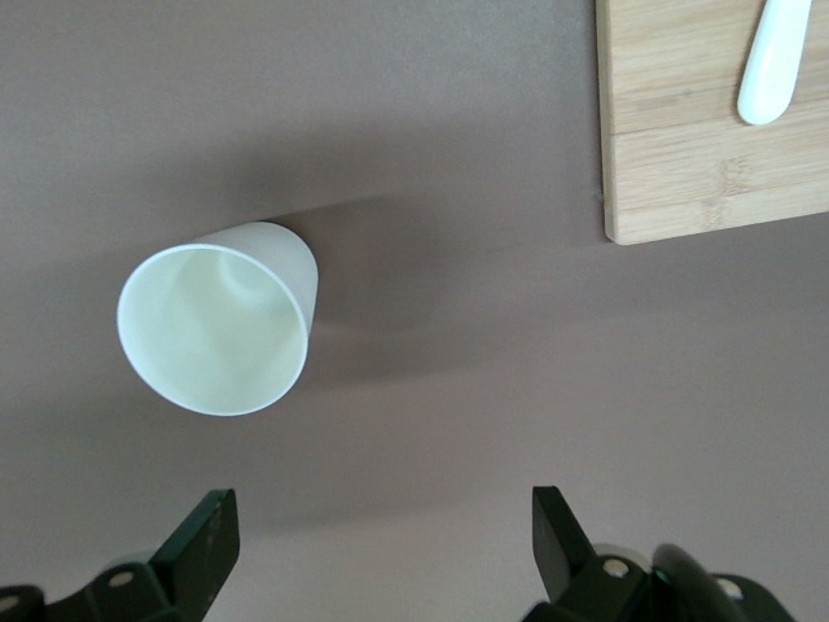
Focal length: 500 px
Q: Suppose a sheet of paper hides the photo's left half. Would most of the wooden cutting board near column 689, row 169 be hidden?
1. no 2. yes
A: 1. no
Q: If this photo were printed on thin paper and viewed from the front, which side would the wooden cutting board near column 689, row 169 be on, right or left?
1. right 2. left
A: 1. right
